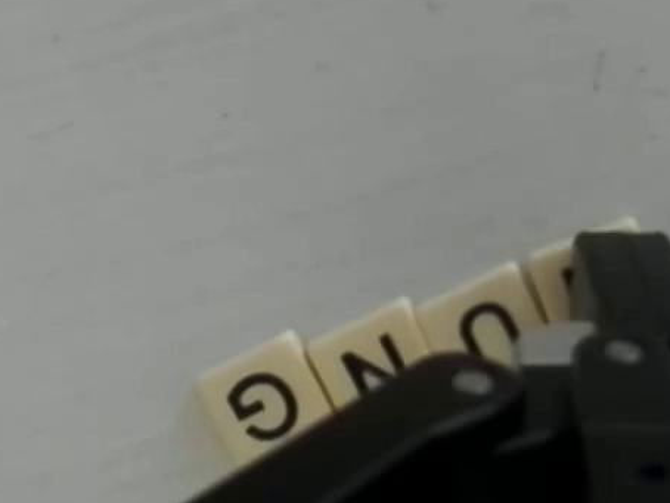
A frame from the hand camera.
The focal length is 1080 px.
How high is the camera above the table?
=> 177 mm
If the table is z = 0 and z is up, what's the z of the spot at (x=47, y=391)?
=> 0 mm
